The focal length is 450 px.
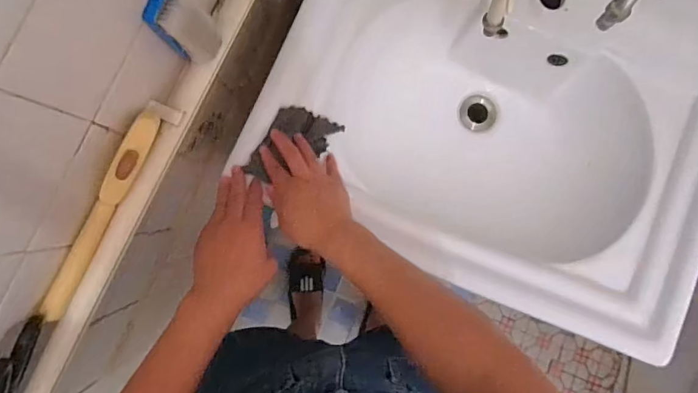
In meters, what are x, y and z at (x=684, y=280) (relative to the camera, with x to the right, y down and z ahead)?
(0.420, 0.104, 0.561)

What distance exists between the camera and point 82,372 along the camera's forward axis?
0.63 meters

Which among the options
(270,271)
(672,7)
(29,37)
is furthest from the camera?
(672,7)

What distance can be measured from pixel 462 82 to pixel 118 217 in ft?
1.70

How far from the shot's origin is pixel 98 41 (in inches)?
12.78

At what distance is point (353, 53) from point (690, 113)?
468mm

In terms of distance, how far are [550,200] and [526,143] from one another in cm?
9.5

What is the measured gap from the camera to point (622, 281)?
596 mm

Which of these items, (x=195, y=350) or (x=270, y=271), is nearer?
(x=195, y=350)

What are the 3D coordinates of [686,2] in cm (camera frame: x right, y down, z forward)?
(44.0, -25.4, 55.0)

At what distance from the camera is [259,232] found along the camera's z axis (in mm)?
486

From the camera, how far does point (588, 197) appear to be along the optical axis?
648 mm

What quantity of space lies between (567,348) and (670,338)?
36.79 inches

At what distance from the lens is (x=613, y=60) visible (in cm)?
59.8

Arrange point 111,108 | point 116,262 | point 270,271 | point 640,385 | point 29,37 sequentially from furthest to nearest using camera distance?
point 640,385, point 270,271, point 116,262, point 111,108, point 29,37

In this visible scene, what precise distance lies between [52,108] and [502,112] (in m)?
0.60

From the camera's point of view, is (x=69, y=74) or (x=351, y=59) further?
(x=351, y=59)

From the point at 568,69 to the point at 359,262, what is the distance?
0.43 meters

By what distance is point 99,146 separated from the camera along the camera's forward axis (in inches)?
15.12

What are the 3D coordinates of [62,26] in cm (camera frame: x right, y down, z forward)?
(-18.1, -10.8, 28.3)

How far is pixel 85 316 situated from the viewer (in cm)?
42.5

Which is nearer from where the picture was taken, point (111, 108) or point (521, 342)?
point (111, 108)

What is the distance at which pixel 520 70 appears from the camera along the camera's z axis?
65.1cm
